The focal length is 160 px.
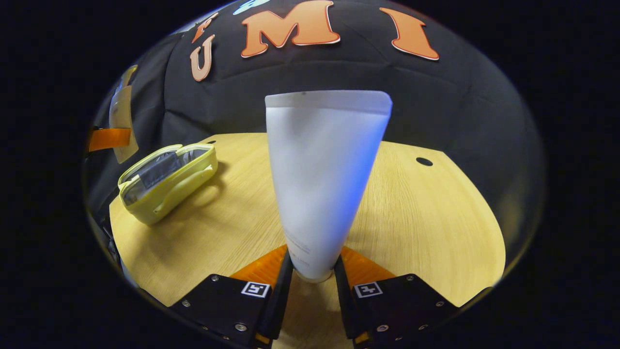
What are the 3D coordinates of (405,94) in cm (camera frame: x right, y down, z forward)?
(29.1, -29.6, 34.7)

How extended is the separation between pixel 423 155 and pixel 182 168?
0.641m

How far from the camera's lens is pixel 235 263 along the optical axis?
0.156 m

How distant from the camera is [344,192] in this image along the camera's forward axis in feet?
0.202

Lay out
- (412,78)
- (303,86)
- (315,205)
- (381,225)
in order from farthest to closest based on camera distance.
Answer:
(303,86) > (412,78) > (381,225) > (315,205)

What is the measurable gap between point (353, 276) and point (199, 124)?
38.62 inches

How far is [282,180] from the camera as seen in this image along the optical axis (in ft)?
0.224

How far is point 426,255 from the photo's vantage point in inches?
5.74

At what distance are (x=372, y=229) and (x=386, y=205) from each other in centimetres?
6.6

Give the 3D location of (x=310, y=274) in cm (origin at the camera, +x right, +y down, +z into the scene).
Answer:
(-0.1, 9.1, 10.8)

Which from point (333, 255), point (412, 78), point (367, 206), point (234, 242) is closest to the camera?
point (333, 255)

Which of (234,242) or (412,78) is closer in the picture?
(234,242)

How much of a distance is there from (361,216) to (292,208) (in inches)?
7.34

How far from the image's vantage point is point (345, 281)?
7.9 centimetres

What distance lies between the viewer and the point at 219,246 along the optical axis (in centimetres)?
17.7

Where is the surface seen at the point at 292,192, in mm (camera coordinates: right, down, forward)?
(-8, 7, 67)

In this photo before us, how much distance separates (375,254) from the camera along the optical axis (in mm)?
167

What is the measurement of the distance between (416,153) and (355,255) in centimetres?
45.9

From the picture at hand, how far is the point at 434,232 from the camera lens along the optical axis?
0.578 ft

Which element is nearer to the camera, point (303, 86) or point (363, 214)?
point (363, 214)

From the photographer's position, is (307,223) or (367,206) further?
(367,206)

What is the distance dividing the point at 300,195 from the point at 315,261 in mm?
61

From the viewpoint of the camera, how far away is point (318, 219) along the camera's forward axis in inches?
2.72
